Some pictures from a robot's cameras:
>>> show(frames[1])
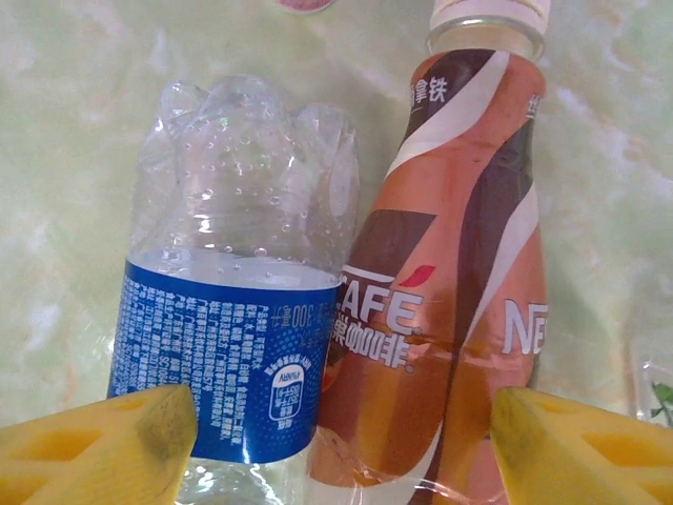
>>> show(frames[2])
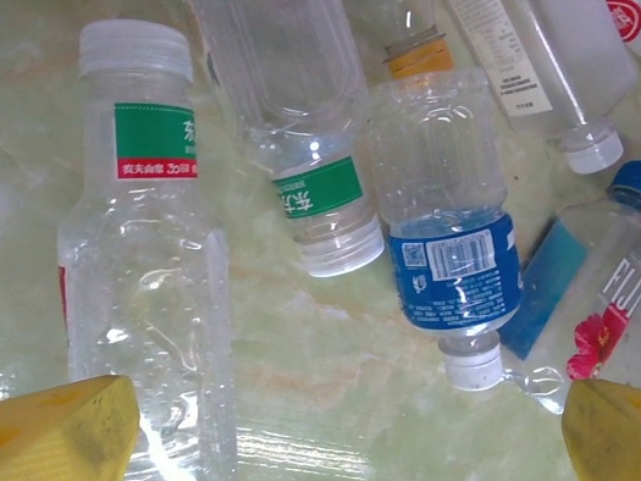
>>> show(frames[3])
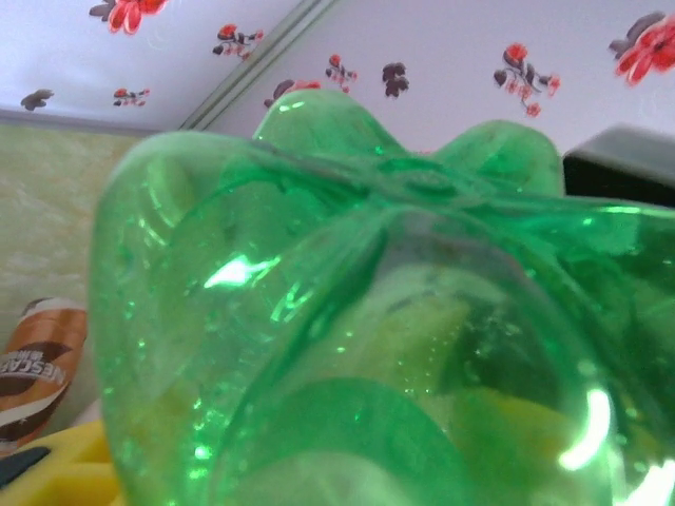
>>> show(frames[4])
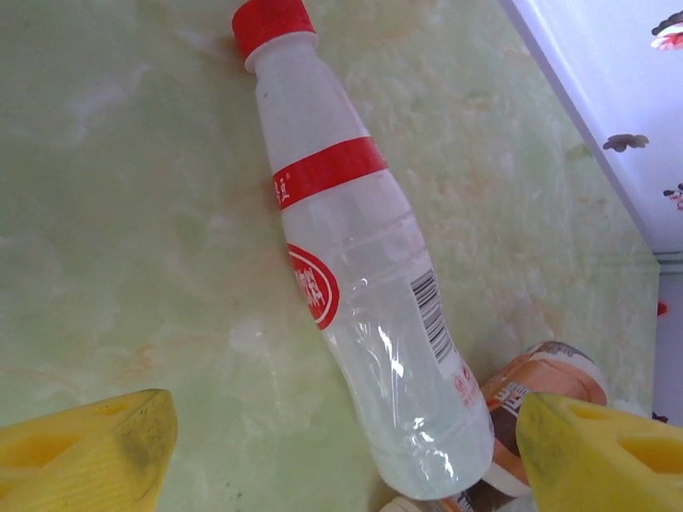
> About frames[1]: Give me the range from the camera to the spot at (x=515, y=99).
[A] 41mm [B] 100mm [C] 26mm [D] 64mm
B
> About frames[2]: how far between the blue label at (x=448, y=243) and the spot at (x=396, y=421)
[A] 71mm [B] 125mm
B
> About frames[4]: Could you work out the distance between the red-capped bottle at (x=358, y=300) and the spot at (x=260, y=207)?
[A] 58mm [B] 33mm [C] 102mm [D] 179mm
A
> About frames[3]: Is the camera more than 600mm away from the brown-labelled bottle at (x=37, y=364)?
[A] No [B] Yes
A
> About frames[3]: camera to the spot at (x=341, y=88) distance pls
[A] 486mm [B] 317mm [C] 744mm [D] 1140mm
C
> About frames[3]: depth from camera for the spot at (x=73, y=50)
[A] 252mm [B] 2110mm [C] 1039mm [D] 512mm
D
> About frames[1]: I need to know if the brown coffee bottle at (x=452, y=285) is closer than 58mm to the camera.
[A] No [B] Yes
A
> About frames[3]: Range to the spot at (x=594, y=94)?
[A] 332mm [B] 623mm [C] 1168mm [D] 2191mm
B
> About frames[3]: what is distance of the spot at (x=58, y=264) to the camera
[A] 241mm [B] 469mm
B
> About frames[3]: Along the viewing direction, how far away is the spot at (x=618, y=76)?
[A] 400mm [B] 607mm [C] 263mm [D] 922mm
B
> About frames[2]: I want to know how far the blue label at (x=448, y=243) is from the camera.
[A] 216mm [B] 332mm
A
